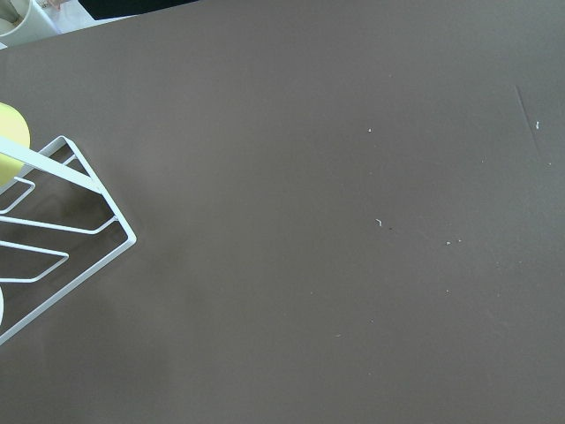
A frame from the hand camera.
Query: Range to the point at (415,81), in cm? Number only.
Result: 38.8
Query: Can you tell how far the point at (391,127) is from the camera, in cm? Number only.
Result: 38.3
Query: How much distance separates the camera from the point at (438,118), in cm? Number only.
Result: 37.9
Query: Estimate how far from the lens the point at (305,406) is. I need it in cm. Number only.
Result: 34.7
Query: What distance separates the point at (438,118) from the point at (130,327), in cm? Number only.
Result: 34.3
